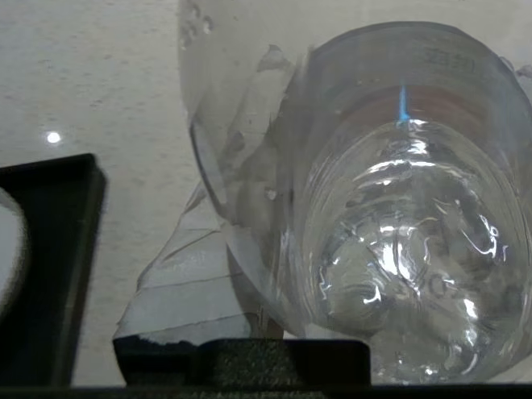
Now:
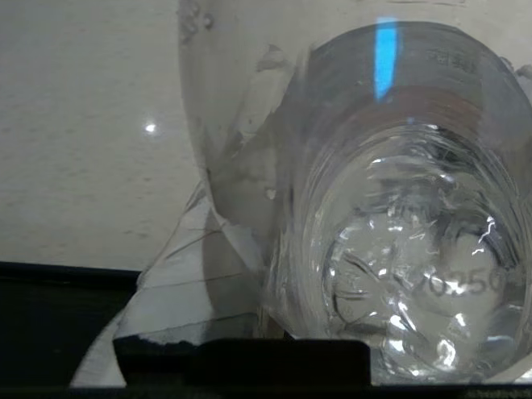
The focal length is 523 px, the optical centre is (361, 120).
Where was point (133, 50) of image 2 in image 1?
out of view
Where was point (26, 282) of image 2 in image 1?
out of view
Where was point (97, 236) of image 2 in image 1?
out of view
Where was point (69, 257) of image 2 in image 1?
out of view
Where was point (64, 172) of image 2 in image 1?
out of view
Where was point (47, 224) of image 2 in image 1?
out of view
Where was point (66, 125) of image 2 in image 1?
out of view
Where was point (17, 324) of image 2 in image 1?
out of view
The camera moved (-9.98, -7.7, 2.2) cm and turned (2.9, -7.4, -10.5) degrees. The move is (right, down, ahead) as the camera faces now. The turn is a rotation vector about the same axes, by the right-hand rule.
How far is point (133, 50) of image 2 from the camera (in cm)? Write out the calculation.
Same point in image 1: out of view, so can't triangulate
Estimated depth ≈ 43.3 cm
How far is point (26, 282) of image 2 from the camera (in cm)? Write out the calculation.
Same point in image 1: out of view, so can't triangulate
Estimated depth ≈ 30.6 cm
